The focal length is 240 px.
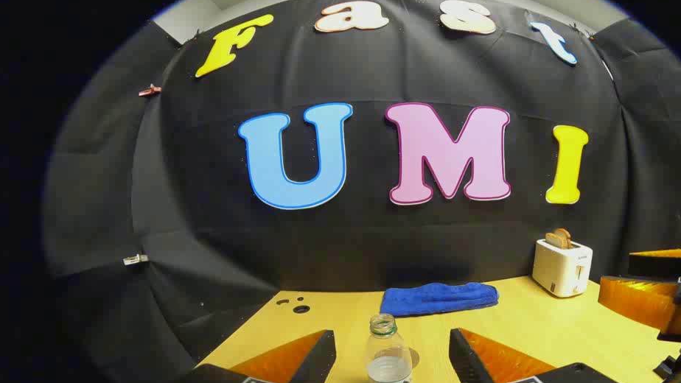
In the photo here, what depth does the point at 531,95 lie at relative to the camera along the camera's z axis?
513mm

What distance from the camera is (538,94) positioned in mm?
507

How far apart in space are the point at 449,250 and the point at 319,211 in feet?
1.285

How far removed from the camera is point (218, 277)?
2.222 feet

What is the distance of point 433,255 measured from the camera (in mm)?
610

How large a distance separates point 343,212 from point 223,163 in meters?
0.416

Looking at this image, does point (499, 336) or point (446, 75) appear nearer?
point (499, 336)

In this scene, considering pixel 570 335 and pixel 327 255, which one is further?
pixel 327 255

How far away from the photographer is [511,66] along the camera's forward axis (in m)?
0.515

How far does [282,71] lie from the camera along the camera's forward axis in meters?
0.638

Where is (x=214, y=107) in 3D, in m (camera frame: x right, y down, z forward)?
(-0.446, -0.337, 0.682)

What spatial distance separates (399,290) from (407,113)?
1.920ft

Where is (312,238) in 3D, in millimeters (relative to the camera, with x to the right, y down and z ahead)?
(-84, 149, 660)

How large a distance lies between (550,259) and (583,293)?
0.196 meters

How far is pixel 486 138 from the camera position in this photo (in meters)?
0.554

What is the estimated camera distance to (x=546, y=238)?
536mm

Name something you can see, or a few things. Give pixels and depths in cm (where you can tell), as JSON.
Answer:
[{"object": "wooden table", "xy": [564, 331], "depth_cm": 25.0}, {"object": "clear uncapped water bottle", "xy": [389, 373]}, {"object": "white toaster", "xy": [564, 269], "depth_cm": 39.4}, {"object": "small brownish round coaster", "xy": [415, 359]}, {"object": "folded blue towel", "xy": [439, 298], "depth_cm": 53.8}]
